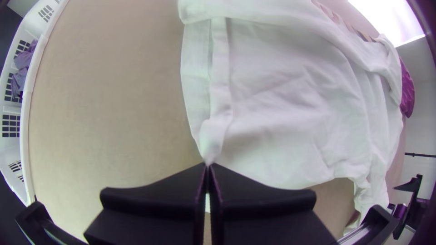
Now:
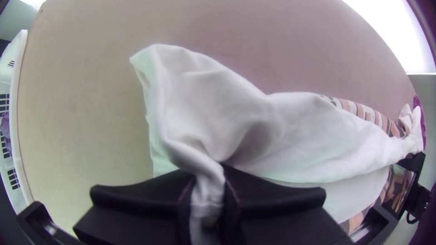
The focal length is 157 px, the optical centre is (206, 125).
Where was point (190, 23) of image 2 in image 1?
out of view
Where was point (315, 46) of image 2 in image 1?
out of view
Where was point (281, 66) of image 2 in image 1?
out of view
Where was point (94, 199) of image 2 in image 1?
on the gripper
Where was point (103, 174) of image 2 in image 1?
[149, 0]
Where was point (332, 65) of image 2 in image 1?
out of view
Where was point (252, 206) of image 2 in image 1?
on the gripper
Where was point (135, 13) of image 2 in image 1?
out of view
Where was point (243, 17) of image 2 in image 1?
out of view
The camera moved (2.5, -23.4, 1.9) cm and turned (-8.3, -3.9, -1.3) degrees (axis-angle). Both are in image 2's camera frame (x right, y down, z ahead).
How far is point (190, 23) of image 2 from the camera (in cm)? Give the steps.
Same point in image 1: out of view, so can't triangulate
Depth by eye ≈ 9.5 cm
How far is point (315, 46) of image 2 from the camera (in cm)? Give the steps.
Same point in image 1: out of view, so can't triangulate
Depth by eye ≈ 9.7 cm
